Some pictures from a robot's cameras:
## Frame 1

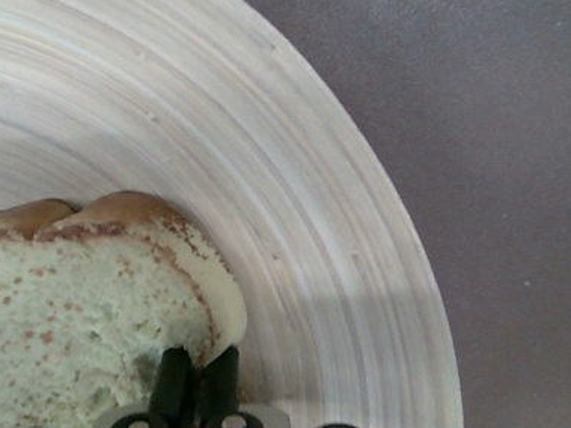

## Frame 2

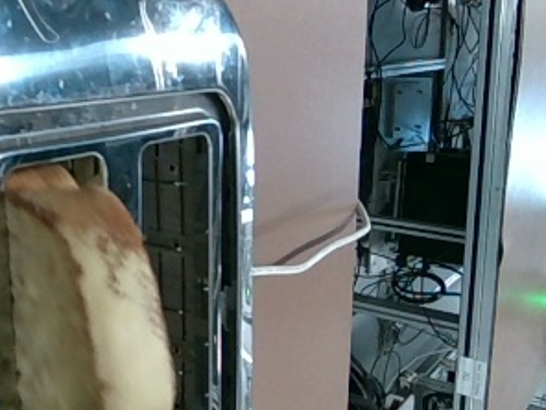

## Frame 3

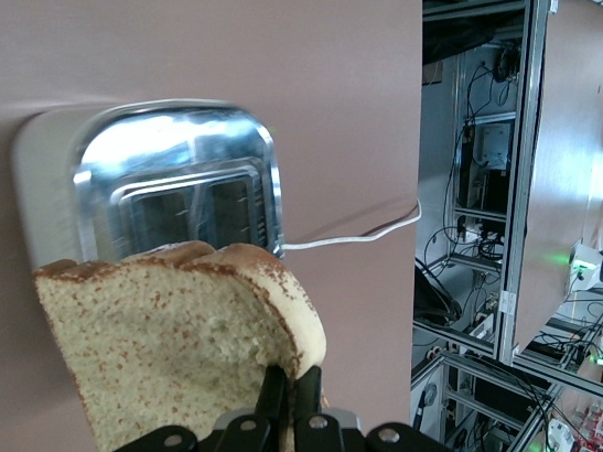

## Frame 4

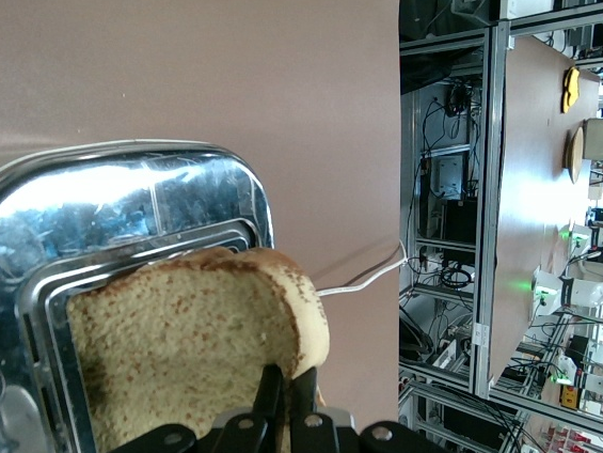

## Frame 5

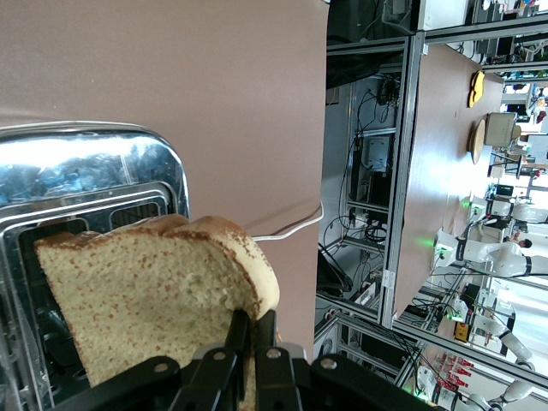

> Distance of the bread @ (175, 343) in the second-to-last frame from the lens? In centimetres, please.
roughly 16.3 cm
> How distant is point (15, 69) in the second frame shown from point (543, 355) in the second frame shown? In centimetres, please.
roughly 190.5 cm
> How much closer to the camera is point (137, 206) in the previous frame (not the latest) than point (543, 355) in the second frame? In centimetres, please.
170.4 cm
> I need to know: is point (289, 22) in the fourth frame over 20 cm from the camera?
yes
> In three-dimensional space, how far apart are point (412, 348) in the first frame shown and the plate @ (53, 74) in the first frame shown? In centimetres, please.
roughly 12.2 cm
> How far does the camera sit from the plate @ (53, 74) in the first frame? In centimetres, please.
roughly 14.9 cm
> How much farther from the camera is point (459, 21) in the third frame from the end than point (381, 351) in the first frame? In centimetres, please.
120.7 cm
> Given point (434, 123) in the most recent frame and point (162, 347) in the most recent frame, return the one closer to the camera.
point (162, 347) in the most recent frame
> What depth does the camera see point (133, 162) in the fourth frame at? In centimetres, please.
roughly 17.9 cm
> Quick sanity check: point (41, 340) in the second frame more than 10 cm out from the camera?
yes
